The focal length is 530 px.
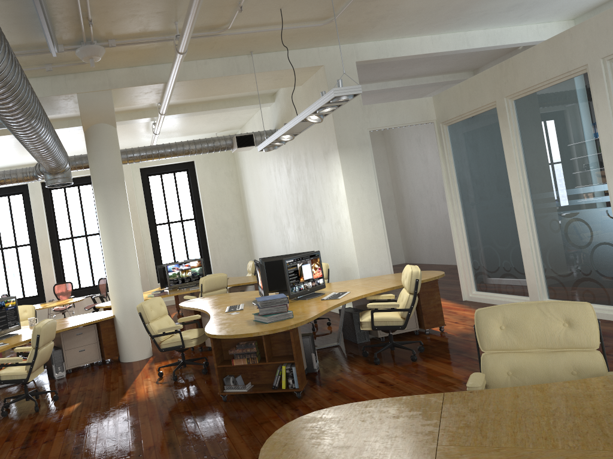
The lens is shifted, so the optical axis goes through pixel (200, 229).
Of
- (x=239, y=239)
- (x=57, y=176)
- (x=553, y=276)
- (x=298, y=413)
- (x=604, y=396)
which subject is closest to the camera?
(x=604, y=396)

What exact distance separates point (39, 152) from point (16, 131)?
1337mm

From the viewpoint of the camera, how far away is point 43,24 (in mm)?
5548

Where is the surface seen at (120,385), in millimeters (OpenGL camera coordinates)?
(-1031, -2006, -6804)

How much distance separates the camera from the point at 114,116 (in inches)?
322

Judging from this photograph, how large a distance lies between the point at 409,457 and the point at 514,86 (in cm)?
664

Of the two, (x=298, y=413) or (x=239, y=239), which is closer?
(x=298, y=413)

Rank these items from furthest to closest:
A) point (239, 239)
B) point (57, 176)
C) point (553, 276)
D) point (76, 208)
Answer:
1. point (76, 208)
2. point (239, 239)
3. point (57, 176)
4. point (553, 276)

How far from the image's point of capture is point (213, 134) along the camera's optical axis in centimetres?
1431

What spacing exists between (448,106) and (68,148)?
8.61m

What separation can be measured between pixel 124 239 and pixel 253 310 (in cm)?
269

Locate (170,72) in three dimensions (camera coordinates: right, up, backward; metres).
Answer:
(-0.42, 2.21, -7.44)

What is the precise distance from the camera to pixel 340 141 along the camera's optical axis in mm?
8503

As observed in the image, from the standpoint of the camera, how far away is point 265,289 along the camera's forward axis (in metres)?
6.67

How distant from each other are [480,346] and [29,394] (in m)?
5.11

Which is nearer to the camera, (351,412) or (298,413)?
(351,412)

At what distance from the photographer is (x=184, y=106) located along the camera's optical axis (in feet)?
35.6

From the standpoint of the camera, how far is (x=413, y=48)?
8.77 meters

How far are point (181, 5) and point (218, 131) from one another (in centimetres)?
789

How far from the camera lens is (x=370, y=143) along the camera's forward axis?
8590mm

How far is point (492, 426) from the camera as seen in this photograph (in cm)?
218

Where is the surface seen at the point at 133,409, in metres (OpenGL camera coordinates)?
(-0.71, -1.93, -5.69)

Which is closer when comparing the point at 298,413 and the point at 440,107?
the point at 298,413
